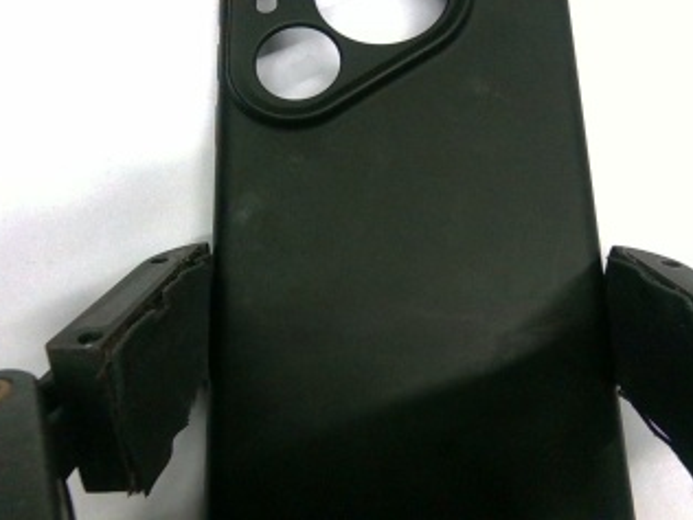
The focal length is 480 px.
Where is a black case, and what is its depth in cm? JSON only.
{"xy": [415, 400], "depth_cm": 9.0}
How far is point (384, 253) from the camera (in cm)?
8.9
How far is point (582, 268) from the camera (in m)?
0.088
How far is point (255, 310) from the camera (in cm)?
9.2
